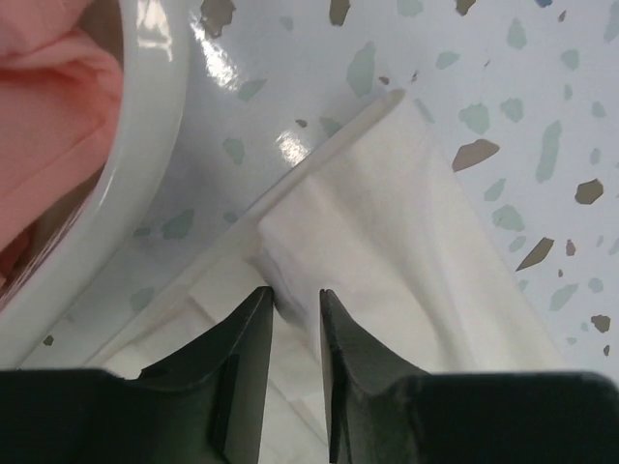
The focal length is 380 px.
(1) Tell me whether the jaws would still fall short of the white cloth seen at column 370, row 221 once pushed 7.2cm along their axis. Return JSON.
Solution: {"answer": false}
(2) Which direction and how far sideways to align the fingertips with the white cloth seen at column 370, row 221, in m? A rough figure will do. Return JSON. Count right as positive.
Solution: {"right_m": 0.03}
